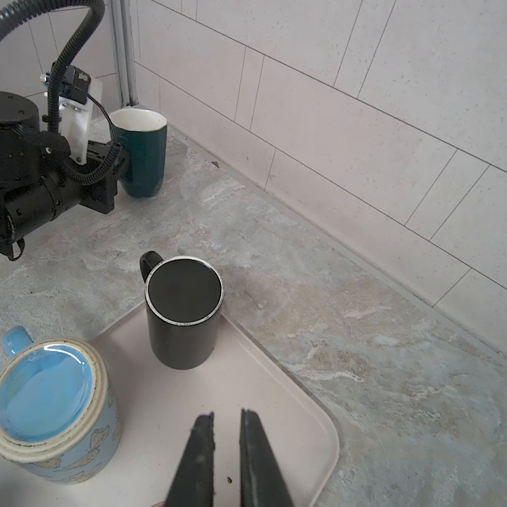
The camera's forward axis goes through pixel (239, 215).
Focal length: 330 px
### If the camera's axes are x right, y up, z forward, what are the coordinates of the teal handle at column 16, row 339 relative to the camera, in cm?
[-17.9, -7.5, 28.1]

